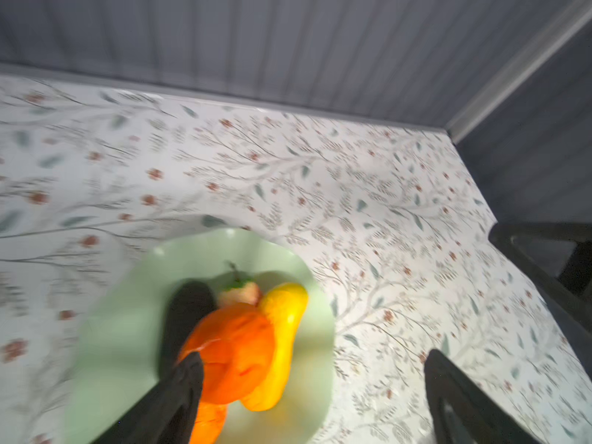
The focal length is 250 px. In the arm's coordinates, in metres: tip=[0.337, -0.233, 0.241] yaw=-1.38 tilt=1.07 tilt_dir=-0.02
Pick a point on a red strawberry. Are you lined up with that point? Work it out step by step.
Red strawberry: at (240, 294)
Going straight down, the gripper lands at: (253, 379)
Offset right in the image ≈ -0.015 m
Offset up in the image ≈ 0.075 m
Image right, in the arm's axes = (cos(yaw), sin(yaw)) = (cos(-1.38), sin(-1.38)) = (0.190, -0.982)
Image up, in the arm's axes = (-sin(yaw), cos(yaw)) = (0.982, 0.190)
Move = offset right * image right + offset up * image up = -0.015 * (0.190, -0.982) + 0.075 * (0.982, 0.190) = (0.071, 0.029) m
New position = tip + move = (0.337, -0.233) + (0.071, 0.029) = (0.408, -0.204) m
Distance to move = sqrt(0.071^2 + 0.029^2) = 0.077 m
Lined up (within 0.02 m)? 0.077 >= 0.02, so no
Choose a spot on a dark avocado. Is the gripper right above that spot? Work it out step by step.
Dark avocado: at (188, 310)
Going straight down, the gripper lands at: (253, 379)
Offset right in the image ≈ -0.061 m
Offset up in the image ≈ 0.055 m
Image right, in the arm's axes = (cos(yaw), sin(yaw)) = (cos(-1.38), sin(-1.38)) = (0.190, -0.982)
Image up, in the arm's axes = (-sin(yaw), cos(yaw)) = (0.982, 0.190)
Move = offset right * image right + offset up * image up = -0.061 * (0.190, -0.982) + 0.055 * (0.982, 0.190) = (0.042, 0.070) m
New position = tip + move = (0.337, -0.233) + (0.042, 0.070) = (0.379, -0.163) m
Distance to move = sqrt(0.042^2 + 0.070^2) = 0.082 m
Lined up (within 0.02 m)? 0.082 >= 0.02, so no
